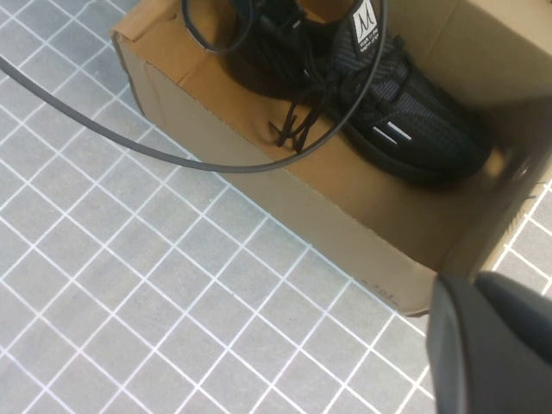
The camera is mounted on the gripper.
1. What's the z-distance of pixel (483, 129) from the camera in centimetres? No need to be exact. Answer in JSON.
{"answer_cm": 48}
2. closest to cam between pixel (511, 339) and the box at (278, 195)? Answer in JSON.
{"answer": "pixel (511, 339)"}
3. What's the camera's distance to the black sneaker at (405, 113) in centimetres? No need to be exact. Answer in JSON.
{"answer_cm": 45}
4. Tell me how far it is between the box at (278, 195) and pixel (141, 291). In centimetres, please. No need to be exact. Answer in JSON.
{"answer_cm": 15}
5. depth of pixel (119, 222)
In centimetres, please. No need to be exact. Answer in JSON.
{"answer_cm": 48}
